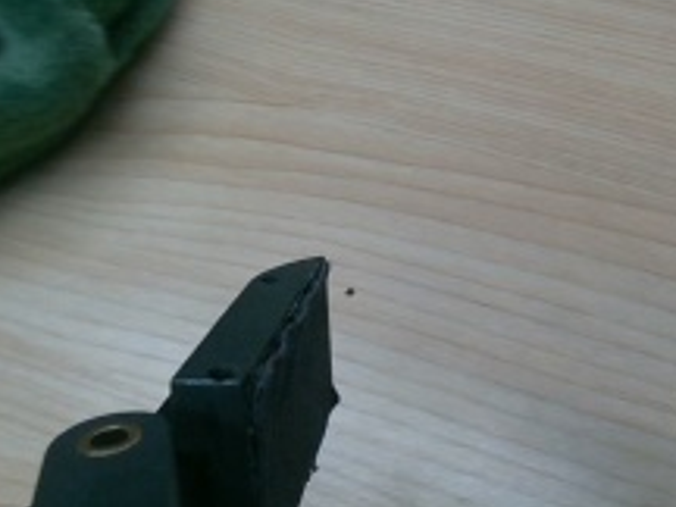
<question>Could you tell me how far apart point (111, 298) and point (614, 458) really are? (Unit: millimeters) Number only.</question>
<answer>119</answer>
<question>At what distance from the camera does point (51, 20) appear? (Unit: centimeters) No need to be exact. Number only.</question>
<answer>18</answer>
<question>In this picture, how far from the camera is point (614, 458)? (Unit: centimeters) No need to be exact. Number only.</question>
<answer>12</answer>
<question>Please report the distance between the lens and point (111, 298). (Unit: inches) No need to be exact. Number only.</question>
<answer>7</answer>
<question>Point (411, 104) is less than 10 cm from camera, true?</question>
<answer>no</answer>
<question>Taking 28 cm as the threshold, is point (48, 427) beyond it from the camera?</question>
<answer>no</answer>
